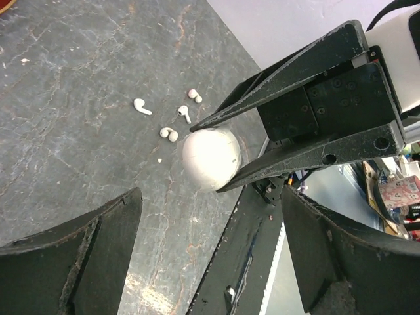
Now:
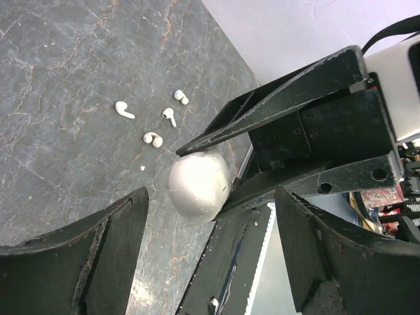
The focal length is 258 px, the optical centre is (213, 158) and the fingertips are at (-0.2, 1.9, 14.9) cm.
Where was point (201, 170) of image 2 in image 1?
[211, 142]
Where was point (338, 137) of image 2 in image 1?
[343, 111]
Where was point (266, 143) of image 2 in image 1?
[275, 122]
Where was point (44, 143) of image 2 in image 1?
[70, 135]
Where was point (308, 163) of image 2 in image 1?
[315, 137]
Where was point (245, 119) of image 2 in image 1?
[251, 96]
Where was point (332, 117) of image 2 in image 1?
[336, 91]
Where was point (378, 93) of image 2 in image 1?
[380, 65]
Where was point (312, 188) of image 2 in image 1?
[317, 159]
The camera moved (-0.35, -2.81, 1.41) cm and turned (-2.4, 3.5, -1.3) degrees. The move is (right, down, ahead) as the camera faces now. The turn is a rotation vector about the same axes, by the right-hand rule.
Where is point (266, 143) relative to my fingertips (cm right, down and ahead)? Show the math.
In image 1: (275, 122)
Lens distortion: small
With the camera's turn undone = (275, 122) rotated by (2.4, -3.5, 1.3) degrees = (260, 113)
Shift in y = 113 − 143 = -30 px
Pixels from centre = 113 − 158 = -45 px
Depth = (focal length × move down − pixels from centre × move ahead) / shift = (258 × (-2.81) − (-45) × 1.41) / (-30) = (-724.98 − (-63.45)) / (-30) = -661.53 / (-30) = 22.1 cm
Right of the camera = (x − centre x) × depth / focal length = (266 − 213) × 22.1 / 258 = 4.5 cm
Down from the camera = (y − centre y) × depth / focal length = (143 − 158) × 22.1 / 258 = -1.3 cm
From the fingertips = (right, down, depth) − fingertips = (4.5, -1.3, 22.1) − (-0.2, 1.9, 14.9) = (4.7, -3.2, 7.2) cm
Between the fingers? no
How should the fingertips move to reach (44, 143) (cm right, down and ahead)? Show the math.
In image 1: (70, 135)
Lens distortion: small
With the camera's turn undone = (70, 135) rotated by (2.4, -3.5, 1.3) degrees = (49, 119)
Shift in y = 119 − 143 = -24 px
Pixels from centre = 119 − 158 = -39 px
Depth = (focal length × move down − pixels from centre × move ahead) / shift = (258 × (-2.81) − (-39) × 1.41) / (-24) = (-724.98 − (-54.99)) / (-24) = -669.99 / (-24) = 27.9 cm
Right of the camera ≈ -18.6 cm
Down from the camera ≈ -1.6 cm
From the fingertips = (right, down, depth) − fingertips = (-18.6, -1.6, 27.9) − (-0.2, 1.9, 14.9) = (-18.4, -3.5, 13.0) cm
Between the fingers? no
